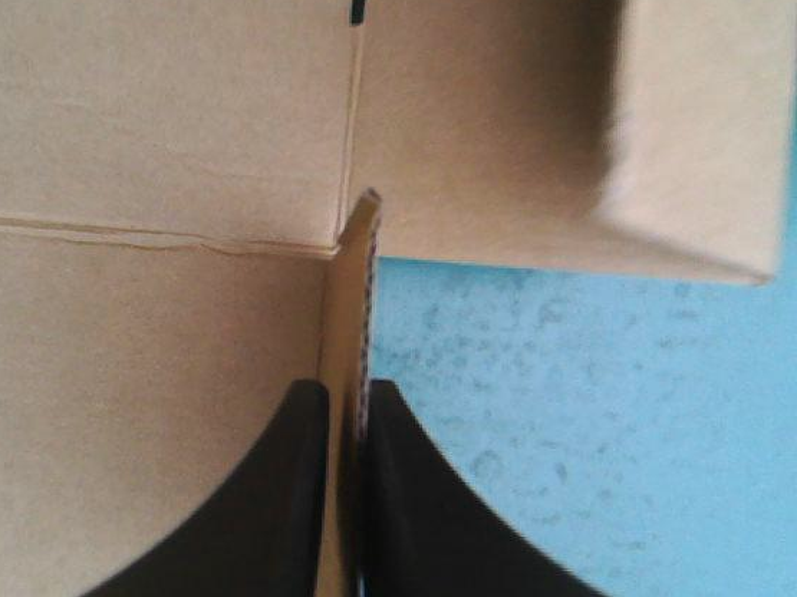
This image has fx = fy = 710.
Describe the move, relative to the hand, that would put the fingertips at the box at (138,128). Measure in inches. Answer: Left: 2.2 inches, up: 1.4 inches, forward: 3.4 inches
